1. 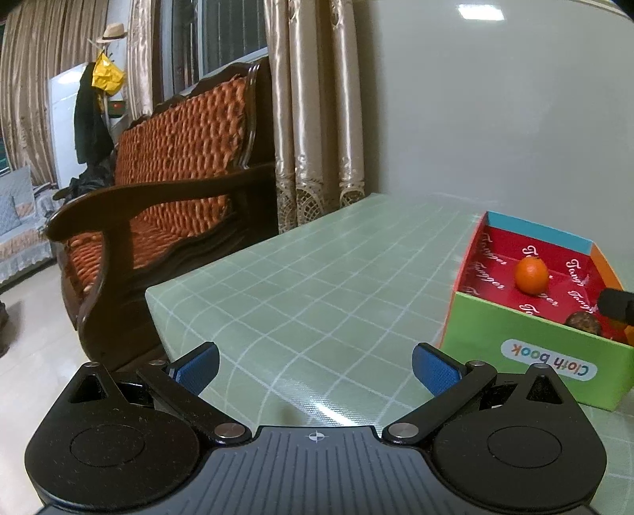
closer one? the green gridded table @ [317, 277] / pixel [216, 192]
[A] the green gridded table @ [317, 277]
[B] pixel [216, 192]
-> A
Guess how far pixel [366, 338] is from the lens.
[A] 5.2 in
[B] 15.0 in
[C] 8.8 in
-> C
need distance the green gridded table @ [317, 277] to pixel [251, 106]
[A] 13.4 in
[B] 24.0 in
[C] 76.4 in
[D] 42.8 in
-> B
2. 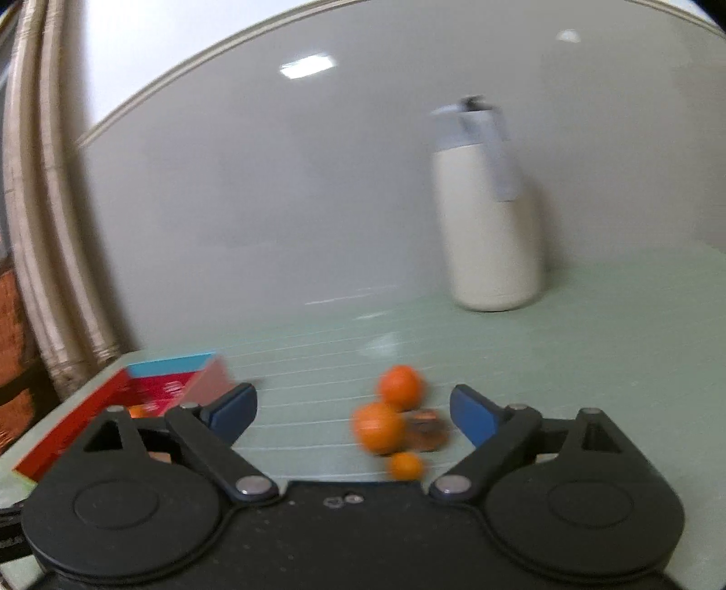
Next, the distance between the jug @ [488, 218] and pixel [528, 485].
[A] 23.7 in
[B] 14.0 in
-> B
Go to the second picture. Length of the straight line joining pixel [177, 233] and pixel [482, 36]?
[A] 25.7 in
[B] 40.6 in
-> A
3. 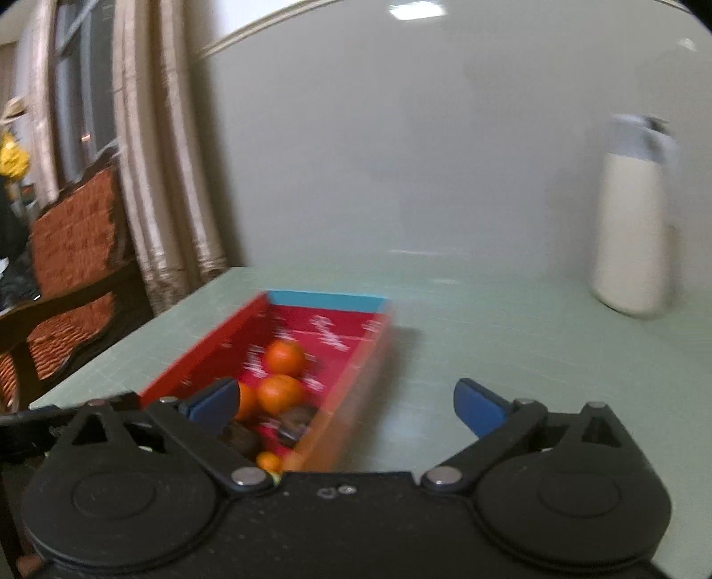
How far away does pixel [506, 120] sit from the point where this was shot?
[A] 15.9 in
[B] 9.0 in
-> A
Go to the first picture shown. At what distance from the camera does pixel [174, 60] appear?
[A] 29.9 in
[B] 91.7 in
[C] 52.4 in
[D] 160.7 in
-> C
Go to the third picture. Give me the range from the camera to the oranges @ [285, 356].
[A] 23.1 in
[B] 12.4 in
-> B
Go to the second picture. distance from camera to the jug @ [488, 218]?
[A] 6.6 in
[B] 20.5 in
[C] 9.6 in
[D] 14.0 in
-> D
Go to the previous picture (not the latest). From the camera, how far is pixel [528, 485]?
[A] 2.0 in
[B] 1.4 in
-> A
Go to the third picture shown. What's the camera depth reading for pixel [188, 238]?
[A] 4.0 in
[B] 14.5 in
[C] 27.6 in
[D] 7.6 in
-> C
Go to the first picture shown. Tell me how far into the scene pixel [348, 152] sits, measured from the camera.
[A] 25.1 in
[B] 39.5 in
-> A
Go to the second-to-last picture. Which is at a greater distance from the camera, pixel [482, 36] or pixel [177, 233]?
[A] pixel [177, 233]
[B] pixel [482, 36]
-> A
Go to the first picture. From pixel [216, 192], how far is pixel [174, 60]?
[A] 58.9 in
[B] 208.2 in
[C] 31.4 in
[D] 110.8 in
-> A
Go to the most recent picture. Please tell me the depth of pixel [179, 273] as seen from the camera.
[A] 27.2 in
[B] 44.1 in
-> A
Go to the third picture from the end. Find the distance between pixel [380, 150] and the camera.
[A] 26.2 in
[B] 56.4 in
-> A
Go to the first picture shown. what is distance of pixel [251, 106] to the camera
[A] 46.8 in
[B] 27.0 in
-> B
